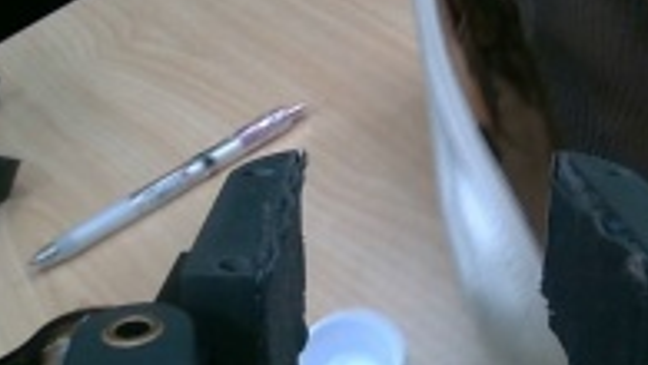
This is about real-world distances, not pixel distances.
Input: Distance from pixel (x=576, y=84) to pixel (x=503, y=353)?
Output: About 4.8 in apart.
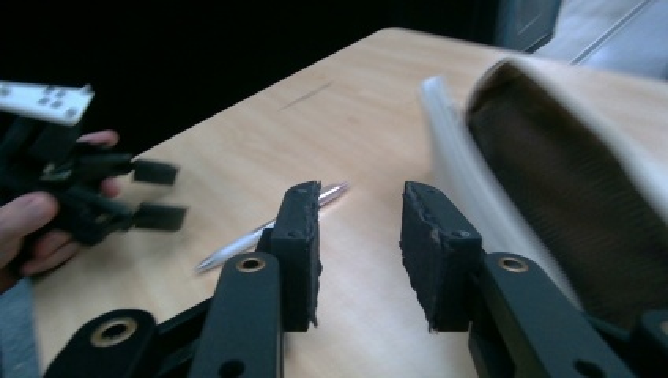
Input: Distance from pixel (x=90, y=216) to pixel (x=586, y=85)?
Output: About 19.9 in apart.
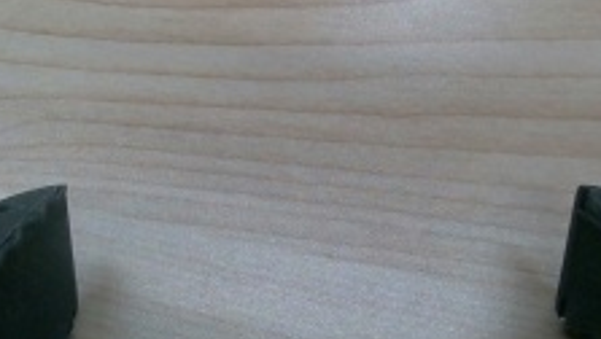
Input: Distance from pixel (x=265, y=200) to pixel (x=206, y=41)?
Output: About 1.6 in apart.
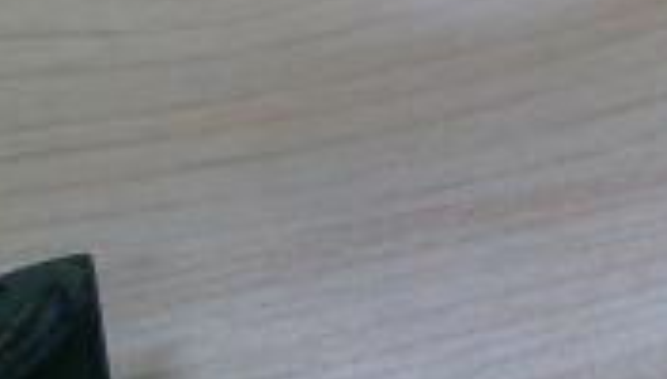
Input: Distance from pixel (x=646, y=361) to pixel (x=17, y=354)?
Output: About 2.7 in apart.
